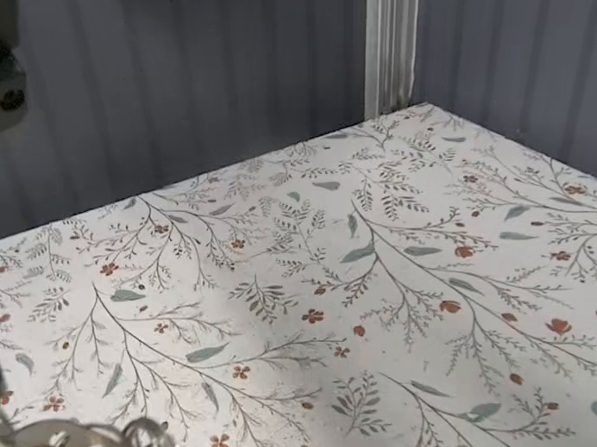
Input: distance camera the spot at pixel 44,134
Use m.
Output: ~0.651 m.
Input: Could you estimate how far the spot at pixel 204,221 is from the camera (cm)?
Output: ~60.1 cm.
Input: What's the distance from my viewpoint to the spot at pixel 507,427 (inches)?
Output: ~14.5 in.
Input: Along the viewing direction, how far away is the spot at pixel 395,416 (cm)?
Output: ~37.9 cm.
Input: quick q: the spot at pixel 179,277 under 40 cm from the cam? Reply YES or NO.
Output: NO.
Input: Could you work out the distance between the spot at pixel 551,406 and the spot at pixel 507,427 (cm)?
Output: ~3.4 cm.
